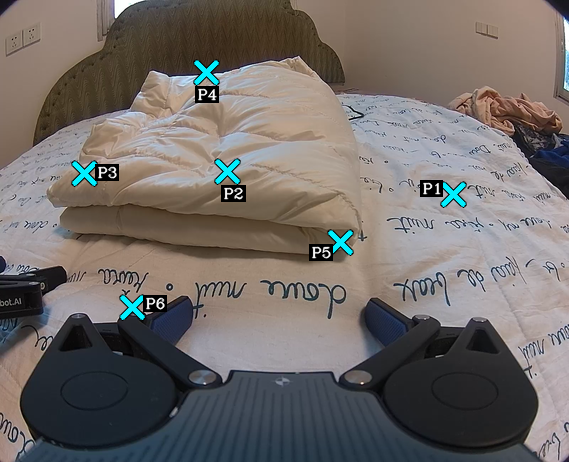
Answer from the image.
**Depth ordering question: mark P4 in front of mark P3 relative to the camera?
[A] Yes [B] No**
[B]

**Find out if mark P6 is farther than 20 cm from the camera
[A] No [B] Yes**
[A]

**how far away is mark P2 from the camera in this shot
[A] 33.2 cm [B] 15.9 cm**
[B]

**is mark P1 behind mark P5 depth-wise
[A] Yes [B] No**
[A]

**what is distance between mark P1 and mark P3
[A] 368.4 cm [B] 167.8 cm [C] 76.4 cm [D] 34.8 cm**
[D]

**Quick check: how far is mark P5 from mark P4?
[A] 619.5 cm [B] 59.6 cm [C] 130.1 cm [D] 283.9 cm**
[C]

